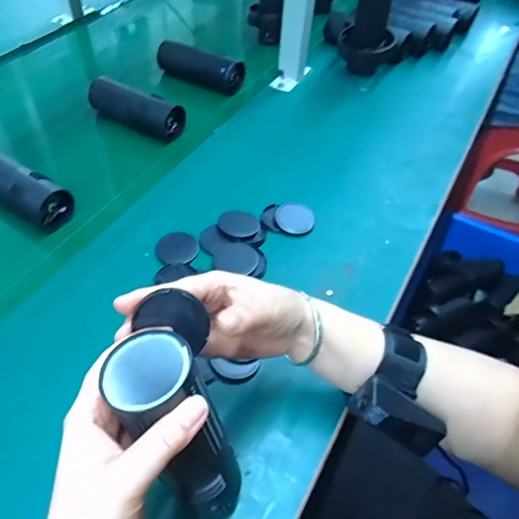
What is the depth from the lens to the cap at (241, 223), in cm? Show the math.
Edges: (216, 224), (260, 224)
True span across the view ≈ 5.4 cm
Span in the image = 260 − 216 = 44 px
Focal length ≈ 440 px
Distance from the camera = focal length × true span / span in the image = 440 × 5.4 / 44 = 54.0 cm
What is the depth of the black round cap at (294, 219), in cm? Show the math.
Edges: (274, 219), (315, 219)
True span across the view ≈ 5.2 cm
Span in the image = 315 − 274 = 41 px
Distance from the camera = focal length × true span / span in the image = 440 × 5.2 / 41 = 55.8 cm
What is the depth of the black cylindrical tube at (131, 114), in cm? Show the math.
Edges: (88, 91), (184, 129)
True span across the view ≈ 16.4 cm
Span in the image = √((184 − 88)² + (129 − 91)²) = 103 px
Distance from the camera = focal length × true span / span in the image = 440 × 16.4 / 103 = 70.1 cm
